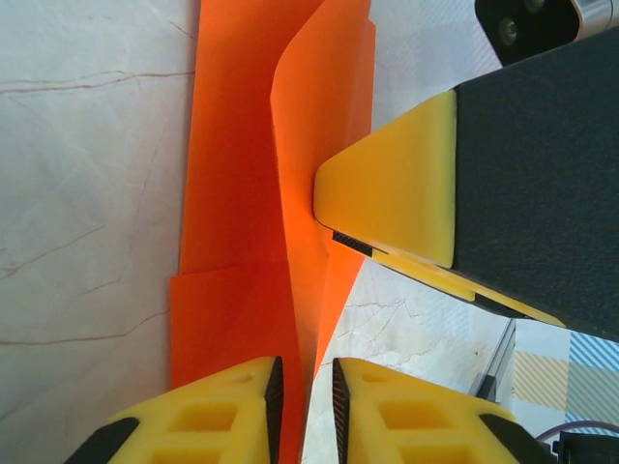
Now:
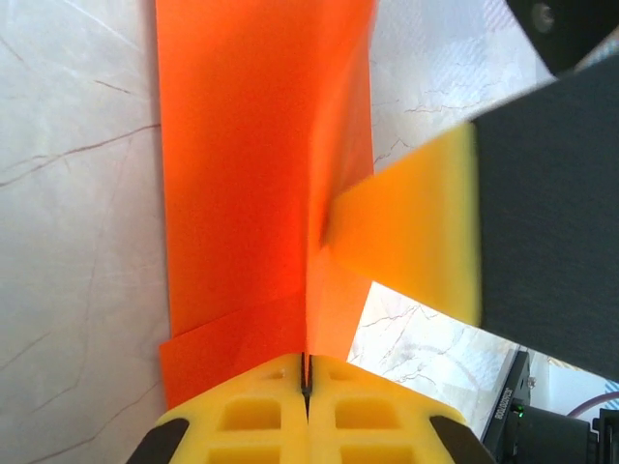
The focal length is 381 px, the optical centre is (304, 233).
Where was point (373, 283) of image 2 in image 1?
[367, 267]
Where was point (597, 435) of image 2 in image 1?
[556, 457]
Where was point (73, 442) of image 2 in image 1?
[109, 333]
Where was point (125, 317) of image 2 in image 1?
[165, 232]
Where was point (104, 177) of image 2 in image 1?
[166, 104]
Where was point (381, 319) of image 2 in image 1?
[371, 303]
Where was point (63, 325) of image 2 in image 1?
[116, 223]
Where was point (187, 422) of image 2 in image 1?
on the gripper
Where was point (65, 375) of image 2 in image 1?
[111, 269]
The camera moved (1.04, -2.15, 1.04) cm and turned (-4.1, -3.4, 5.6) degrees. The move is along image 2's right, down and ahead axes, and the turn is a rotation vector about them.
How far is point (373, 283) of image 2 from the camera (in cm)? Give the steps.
Match in image 1: (367, 267)
Lens distortion: small
Corrected for the turn = (367, 267) rotated by (4.1, 3.4, -5.6) degrees = (392, 232)
Shift in y = 232 - 283 = -51 px
Pixels from centre = 232 - 233 = -1 px
Depth = (focal length · move down - pixels from centre · move ahead) / shift = (381 · (-2.15) - (-1) · 1.04) / (-51) = (-819.15 - (-1.04)) / (-51) = -818.11 / (-51) = 16.0 cm
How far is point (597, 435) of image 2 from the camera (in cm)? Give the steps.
Match in image 1: (556, 457)
Lens distortion: small
Corrected for the turn = (556, 457) rotated by (4.1, 3.4, -5.6) degrees = (599, 404)
Shift in y = 404 - 435 = -31 px
Pixels from centre = 404 - 233 = 171 px
Depth = (focal length · move down - pixels from centre · move ahead) / shift = (381 · (-2.15) - 171 · 1.04) / (-31) = (-819.15 - 177.84) / (-31) = -996.99 / (-31) = 32.2 cm
